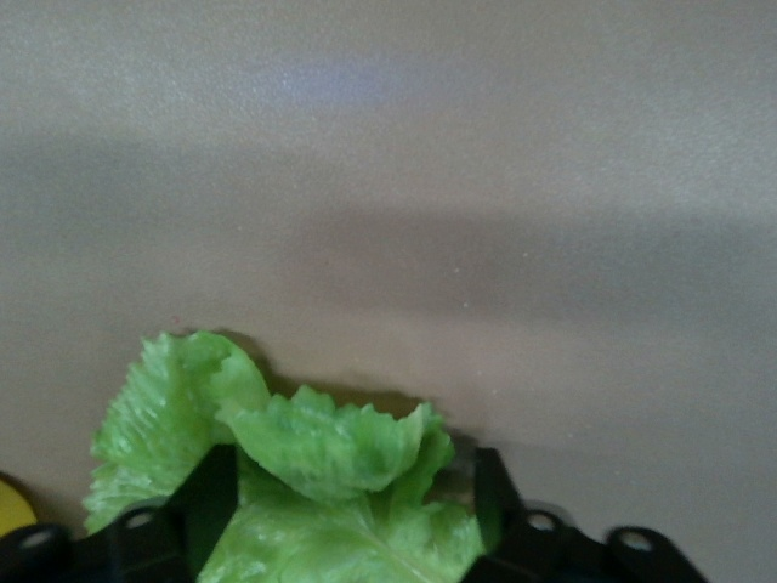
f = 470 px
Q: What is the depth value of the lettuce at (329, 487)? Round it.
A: 5 inches
